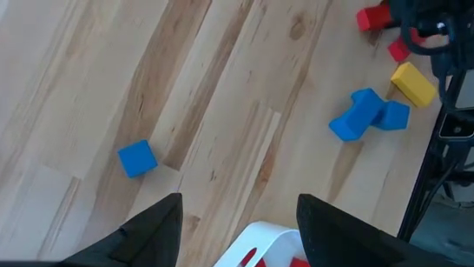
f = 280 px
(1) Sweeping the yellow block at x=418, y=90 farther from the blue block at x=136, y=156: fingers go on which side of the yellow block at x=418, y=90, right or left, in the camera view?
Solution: left
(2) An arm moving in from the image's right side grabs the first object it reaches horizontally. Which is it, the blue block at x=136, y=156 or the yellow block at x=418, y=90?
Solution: the yellow block
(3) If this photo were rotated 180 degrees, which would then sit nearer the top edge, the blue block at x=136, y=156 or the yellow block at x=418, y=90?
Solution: the blue block
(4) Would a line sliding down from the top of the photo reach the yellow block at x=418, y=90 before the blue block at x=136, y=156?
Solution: yes
